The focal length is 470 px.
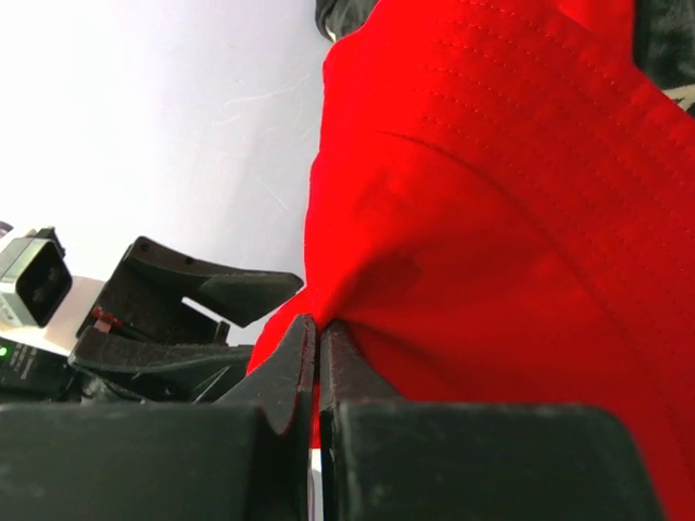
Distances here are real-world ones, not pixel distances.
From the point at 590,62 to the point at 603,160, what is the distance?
0.029 m

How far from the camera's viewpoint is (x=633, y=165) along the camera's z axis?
0.137 m

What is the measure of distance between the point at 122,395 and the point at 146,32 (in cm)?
50.5

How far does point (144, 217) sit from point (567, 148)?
700mm

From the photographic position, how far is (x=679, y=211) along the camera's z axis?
0.134 m

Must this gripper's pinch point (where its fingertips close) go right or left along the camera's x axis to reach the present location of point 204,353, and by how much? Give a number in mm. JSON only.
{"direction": "left", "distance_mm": 74}

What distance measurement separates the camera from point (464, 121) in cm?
14.3

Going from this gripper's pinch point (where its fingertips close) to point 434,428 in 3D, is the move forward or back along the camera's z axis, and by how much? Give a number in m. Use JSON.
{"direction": "back", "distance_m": 0.115}

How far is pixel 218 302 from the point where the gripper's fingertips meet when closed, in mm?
199

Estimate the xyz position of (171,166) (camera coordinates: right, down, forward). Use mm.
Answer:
(-266, -141, 695)

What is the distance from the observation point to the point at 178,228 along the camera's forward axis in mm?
746

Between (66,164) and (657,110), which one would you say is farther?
(66,164)

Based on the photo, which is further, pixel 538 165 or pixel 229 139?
pixel 229 139

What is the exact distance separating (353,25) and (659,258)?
0.519 metres

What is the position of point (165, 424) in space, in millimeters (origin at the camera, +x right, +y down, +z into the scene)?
(-13, 12, 33)

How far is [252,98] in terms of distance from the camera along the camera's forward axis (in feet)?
2.206

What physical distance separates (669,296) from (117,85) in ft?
2.238

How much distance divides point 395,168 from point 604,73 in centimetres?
6.5

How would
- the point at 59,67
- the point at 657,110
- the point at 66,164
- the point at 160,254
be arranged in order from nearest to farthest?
1. the point at 657,110
2. the point at 160,254
3. the point at 59,67
4. the point at 66,164

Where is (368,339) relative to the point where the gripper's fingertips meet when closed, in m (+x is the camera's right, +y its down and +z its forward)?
(0.016, 0.003, -0.011)

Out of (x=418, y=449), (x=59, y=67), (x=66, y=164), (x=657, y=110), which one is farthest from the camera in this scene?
(x=66, y=164)

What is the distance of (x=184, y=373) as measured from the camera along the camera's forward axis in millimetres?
275

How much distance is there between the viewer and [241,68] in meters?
0.650

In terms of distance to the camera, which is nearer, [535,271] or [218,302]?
[535,271]

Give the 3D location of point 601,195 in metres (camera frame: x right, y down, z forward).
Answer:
(0.073, -0.019, 0.138)

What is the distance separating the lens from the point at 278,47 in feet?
2.121

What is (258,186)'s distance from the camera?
0.740 meters
